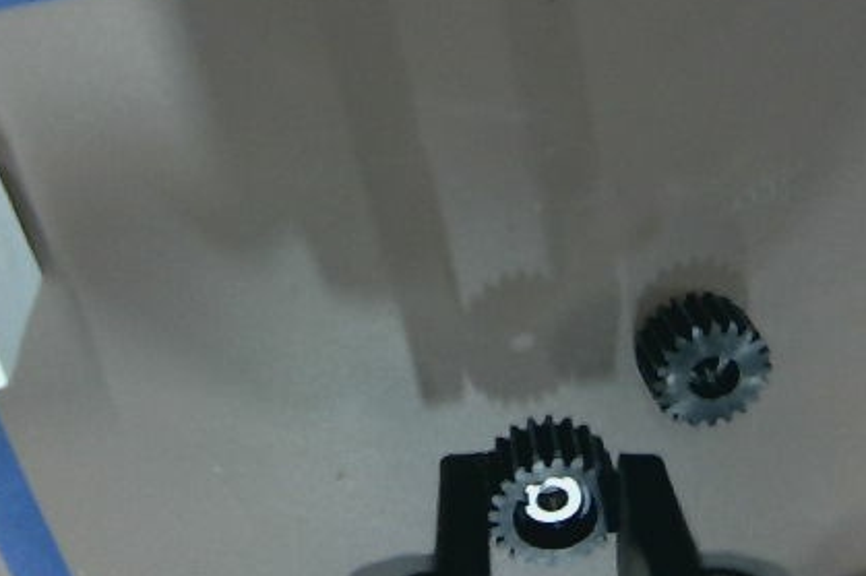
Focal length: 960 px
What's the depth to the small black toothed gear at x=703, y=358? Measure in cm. The depth is 16.5 centimeters.
